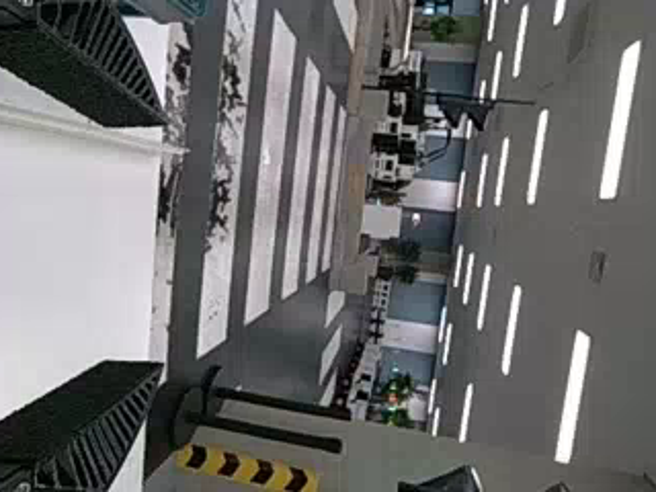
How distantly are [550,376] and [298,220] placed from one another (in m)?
3.025

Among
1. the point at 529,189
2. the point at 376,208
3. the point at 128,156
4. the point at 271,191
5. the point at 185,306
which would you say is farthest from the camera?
the point at 376,208

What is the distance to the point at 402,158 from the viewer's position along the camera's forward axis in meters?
9.647

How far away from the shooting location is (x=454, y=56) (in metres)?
13.942

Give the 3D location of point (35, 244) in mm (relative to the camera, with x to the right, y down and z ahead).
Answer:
(-277, -1, 416)

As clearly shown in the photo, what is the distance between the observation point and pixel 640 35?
3.572 m

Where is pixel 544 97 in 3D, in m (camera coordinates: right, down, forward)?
(2.995, -2.065, 6.137)

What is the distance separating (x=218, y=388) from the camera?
2.855 meters

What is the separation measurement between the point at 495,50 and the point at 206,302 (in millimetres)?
10636

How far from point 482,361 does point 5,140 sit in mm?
8361

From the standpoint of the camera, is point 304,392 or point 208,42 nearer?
point 208,42

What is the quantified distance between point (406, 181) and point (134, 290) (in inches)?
388.05

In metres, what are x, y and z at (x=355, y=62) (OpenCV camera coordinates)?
(0.390, -2.603, 6.268)

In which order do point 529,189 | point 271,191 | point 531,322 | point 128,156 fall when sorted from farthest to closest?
point 529,189
point 531,322
point 271,191
point 128,156

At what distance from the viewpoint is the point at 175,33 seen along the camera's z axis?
1911mm

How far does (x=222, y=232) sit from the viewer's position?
265.7 centimetres

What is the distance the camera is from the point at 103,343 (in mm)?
529

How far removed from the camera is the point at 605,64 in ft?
13.704

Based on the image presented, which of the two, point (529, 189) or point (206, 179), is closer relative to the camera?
point (206, 179)

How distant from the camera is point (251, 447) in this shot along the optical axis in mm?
2521

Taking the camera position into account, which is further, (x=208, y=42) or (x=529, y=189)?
(x=529, y=189)

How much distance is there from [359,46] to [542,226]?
3502 millimetres

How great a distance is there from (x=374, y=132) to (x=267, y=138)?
5543 mm
